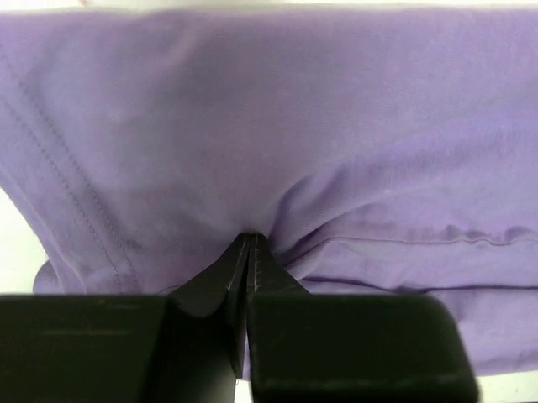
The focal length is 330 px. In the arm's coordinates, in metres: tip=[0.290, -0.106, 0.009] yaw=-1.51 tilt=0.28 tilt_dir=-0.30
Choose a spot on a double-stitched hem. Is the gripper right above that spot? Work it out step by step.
Double-stitched hem: pixel (81, 210)
Spot straight below the gripper: (250, 238)
Gap right in the picture: about -0.070 m
Gap up in the picture: about 0.019 m
Picture right, in the arm's axes = (cos(yaw), sin(yaw)) = (cos(-1.51), sin(-1.51)) = (0.061, -0.998)
Picture up, in the arm's axes = (-sin(yaw), cos(yaw)) = (0.998, 0.061)
Move = gap right * picture right + gap up * picture up = -0.070 * (0.061, -0.998) + 0.019 * (0.998, 0.061) = (0.015, 0.071) m
Target = tip + move = (0.290, -0.106) + (0.015, 0.071) = (0.305, -0.035) m
Length of the move = sqrt(0.015^2 + 0.071^2) = 0.073 m
Lined up (within 0.02 m)? 0.073 >= 0.02, so no
